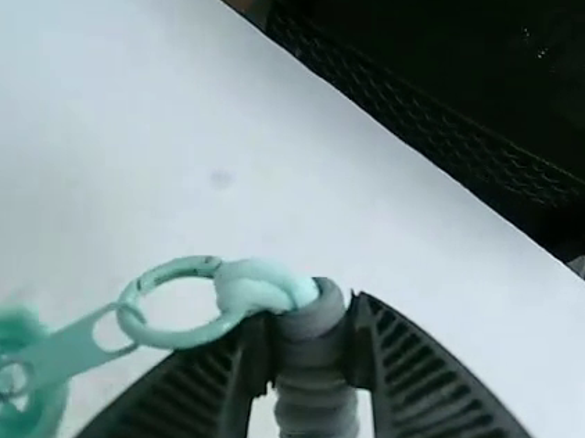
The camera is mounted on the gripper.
- Need to know the nearer one: the spot at (38, 168) or the spot at (449, 185).
- The spot at (38, 168) is closer.
- Need to know the nearer one: the spot at (162, 323) or the spot at (9, 49).
- The spot at (162, 323) is closer.
- Need to know the nearer one: the spot at (257, 58) or the spot at (562, 408).
- The spot at (562, 408) is closer.
- I'm wondering how far the spot at (162, 323) is from the spot at (562, 408). Roughly is fine.
- Roughly 25 cm in a straight line.
- From where this photo was taken, how far away is the spot at (387, 173)? Roughly is fine.
- About 44 cm from the camera.
- Distance of the spot at (9, 49) relative to the spot at (449, 185)? Roughly is fine.
- My estimate is 31 cm.
